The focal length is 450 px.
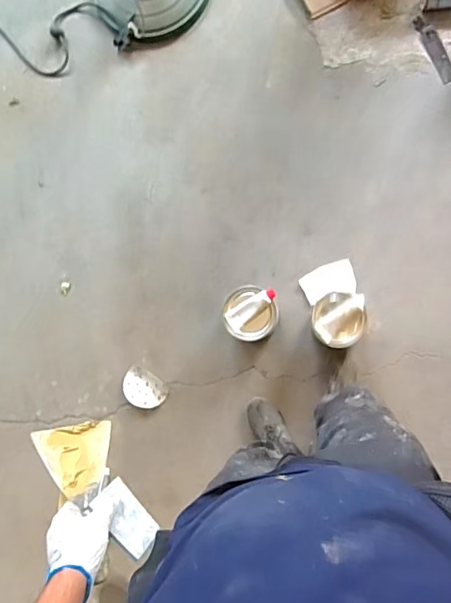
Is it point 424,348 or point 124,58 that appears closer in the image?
point 424,348

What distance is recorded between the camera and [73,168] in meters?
1.678

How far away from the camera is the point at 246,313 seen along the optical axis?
126.3 centimetres

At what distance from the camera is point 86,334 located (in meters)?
1.518

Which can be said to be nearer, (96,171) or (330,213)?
(330,213)

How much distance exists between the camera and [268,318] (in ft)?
4.171

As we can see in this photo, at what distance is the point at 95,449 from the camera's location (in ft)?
2.230

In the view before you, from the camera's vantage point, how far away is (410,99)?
4.727 feet

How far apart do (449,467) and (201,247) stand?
1.001 m

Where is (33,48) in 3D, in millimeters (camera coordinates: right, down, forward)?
(-713, -942, 1756)

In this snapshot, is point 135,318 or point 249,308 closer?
point 249,308

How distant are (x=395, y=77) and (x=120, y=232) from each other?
1040 mm

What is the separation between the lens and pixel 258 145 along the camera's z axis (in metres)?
1.495

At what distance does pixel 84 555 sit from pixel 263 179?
119.8cm

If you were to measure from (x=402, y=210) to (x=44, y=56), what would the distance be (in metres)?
1.420

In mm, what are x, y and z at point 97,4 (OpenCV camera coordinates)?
(-461, -1074, 1692)

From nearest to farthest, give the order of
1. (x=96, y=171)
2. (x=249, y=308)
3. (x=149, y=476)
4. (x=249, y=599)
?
(x=249, y=599) → (x=249, y=308) → (x=149, y=476) → (x=96, y=171)

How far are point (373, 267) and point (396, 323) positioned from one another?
0.186 m

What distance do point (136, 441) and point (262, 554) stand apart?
4.078ft

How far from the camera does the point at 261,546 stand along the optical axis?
0.303m

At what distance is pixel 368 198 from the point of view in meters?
1.430

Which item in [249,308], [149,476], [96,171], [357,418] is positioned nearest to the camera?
[357,418]

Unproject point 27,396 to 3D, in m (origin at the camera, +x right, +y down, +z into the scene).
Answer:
(-0.659, 0.315, 1.549)
